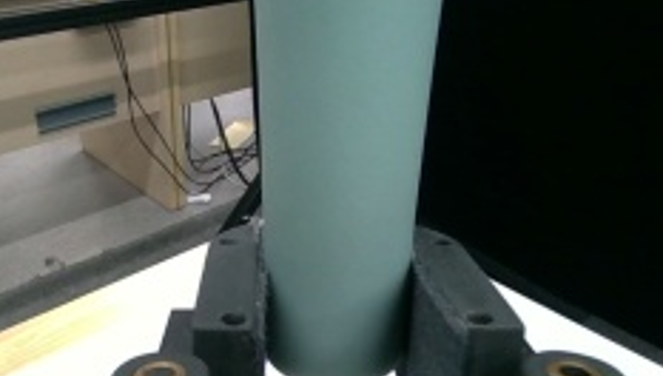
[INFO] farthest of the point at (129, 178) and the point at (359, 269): The point at (129, 178).
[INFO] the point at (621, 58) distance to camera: 42.9 inches.
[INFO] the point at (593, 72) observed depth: 44.3 inches.
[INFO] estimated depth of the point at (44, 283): 60.0 inches.
